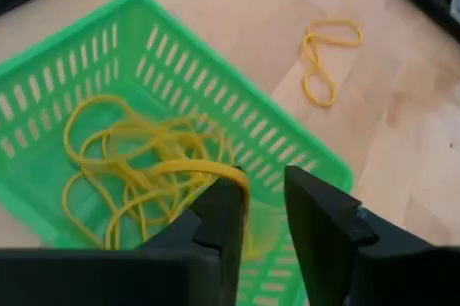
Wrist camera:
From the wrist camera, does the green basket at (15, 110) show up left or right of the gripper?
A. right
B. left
B.
